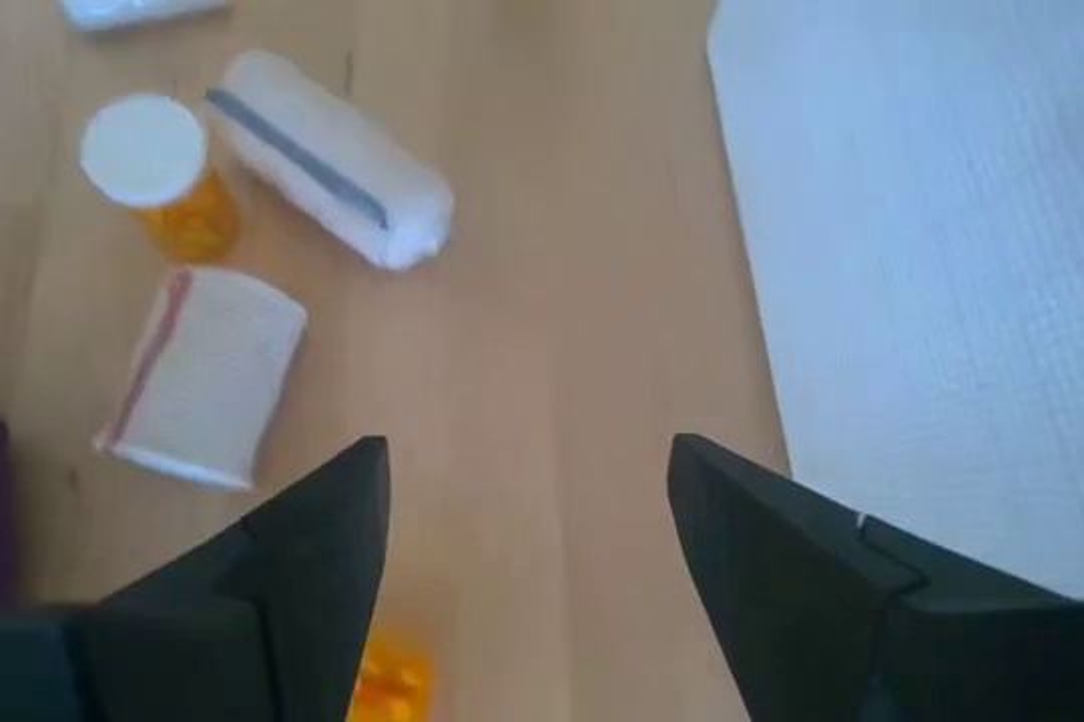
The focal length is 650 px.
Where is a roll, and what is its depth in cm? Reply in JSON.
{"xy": [306, 139], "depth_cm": 26.9}
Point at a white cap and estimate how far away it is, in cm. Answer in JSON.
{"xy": [145, 141], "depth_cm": 24.0}
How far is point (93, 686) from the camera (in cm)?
3.4
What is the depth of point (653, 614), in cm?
26.3
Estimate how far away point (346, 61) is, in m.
0.33
